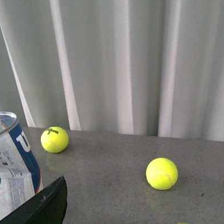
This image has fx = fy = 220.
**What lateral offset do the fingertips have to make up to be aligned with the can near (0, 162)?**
178 mm left

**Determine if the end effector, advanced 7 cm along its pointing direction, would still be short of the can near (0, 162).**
yes

